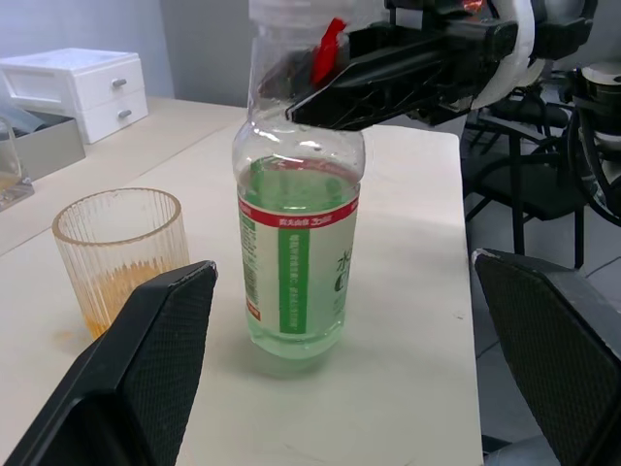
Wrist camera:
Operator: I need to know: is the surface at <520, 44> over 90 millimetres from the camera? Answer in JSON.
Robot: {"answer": true}
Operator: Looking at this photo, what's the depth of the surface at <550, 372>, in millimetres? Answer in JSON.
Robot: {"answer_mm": 70}
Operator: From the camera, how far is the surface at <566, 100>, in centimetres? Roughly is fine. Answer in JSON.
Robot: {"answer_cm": 27}
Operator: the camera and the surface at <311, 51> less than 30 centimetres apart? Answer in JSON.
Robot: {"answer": true}
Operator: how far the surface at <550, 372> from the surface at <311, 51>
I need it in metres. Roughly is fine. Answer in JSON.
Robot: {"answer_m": 0.13}
